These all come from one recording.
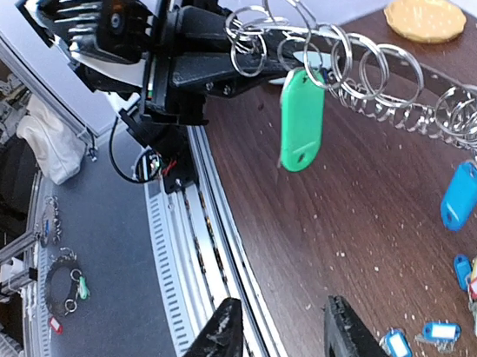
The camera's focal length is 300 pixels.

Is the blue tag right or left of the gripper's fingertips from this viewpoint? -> right
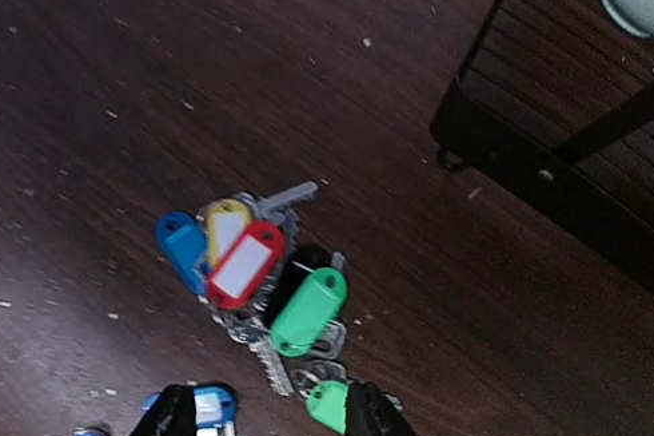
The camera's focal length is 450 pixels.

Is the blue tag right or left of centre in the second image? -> left
